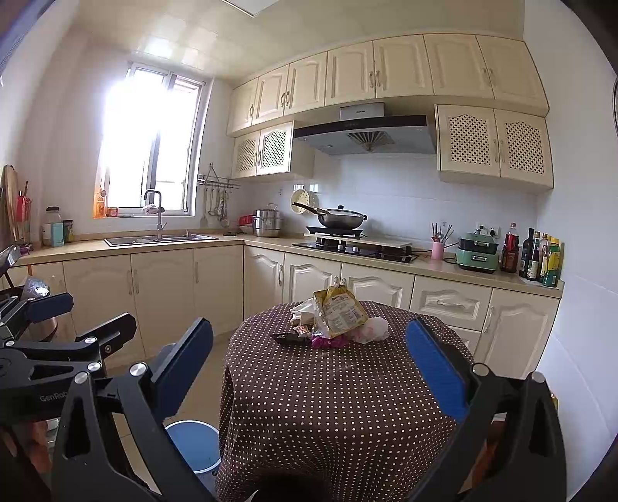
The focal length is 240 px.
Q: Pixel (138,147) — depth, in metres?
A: 1.5
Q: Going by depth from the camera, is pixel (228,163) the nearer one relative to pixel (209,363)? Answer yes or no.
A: No
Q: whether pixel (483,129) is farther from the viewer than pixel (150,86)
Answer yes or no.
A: No
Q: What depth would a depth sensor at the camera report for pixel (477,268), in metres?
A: 1.0
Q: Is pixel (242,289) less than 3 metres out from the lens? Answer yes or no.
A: Yes
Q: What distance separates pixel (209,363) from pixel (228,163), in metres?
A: 1.8
